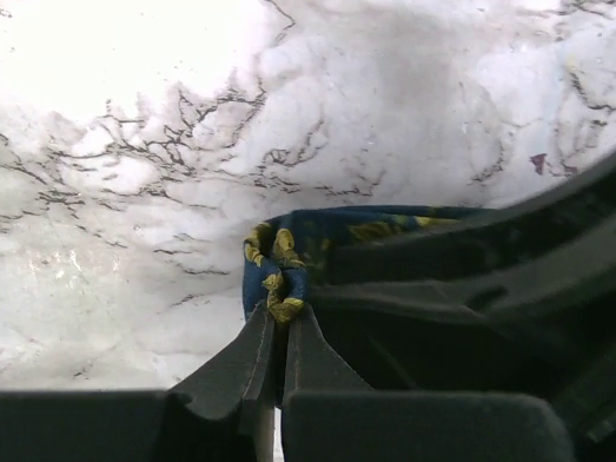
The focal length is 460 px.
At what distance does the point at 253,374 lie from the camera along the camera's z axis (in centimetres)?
8.7

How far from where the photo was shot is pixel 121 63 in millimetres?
159

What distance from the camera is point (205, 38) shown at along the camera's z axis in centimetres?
16.3

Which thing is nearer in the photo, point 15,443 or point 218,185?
point 15,443

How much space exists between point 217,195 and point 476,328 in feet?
0.348

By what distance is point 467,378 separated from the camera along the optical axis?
115mm

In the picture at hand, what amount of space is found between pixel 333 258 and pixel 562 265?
92 mm

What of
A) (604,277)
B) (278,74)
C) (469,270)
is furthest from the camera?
(278,74)

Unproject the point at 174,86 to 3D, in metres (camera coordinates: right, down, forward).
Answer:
(-0.047, -0.051, 0.164)

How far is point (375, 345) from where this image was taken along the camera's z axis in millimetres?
131

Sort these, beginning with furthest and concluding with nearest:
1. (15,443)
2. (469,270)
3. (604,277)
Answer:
1. (469,270)
2. (604,277)
3. (15,443)

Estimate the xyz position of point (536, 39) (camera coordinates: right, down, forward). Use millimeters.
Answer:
(91, -76, 186)

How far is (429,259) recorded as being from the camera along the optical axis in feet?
0.513

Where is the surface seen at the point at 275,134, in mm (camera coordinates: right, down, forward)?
(-12, -36, 175)

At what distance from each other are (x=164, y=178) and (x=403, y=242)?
90 millimetres

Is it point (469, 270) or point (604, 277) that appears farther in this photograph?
point (469, 270)

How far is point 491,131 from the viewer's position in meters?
0.192

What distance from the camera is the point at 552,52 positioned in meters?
0.189

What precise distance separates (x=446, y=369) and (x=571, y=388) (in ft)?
0.107

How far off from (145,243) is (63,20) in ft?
0.259

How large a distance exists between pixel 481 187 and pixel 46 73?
170 millimetres

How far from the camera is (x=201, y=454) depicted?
0.048 metres
